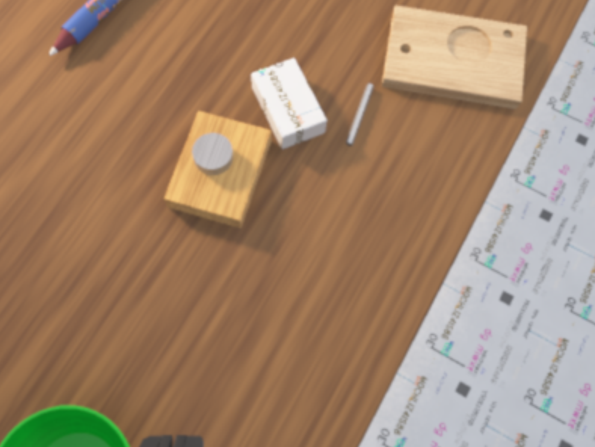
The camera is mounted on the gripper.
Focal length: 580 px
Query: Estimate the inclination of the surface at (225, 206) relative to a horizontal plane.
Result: 1 degree
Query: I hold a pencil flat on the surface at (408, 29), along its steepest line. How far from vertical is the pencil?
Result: 90 degrees
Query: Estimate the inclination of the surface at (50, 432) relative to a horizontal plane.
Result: 54 degrees
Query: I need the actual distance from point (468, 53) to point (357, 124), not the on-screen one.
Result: 105mm
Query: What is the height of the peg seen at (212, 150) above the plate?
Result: 10mm
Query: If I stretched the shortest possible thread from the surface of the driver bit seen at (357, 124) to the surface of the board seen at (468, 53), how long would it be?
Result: 7mm
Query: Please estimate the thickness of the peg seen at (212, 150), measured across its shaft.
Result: 27mm
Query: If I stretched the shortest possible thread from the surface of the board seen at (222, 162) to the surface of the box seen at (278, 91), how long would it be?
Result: 4mm
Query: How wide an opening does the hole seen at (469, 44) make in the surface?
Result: 34mm
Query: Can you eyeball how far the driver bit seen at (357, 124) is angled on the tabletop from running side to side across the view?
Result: 71 degrees
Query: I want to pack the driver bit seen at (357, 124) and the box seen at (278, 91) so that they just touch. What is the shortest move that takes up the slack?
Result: 17mm
